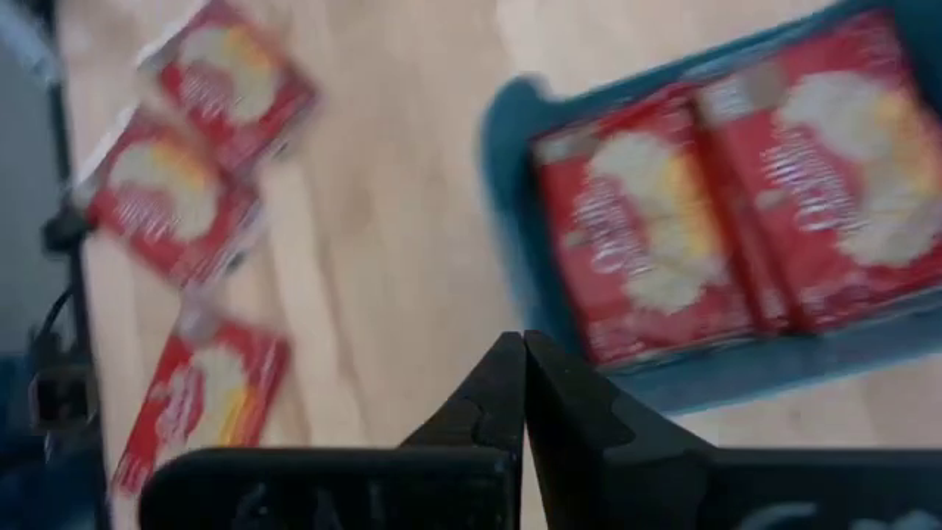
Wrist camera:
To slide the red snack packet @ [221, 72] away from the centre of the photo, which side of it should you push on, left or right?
Right
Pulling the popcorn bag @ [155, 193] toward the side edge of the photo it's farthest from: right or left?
Right
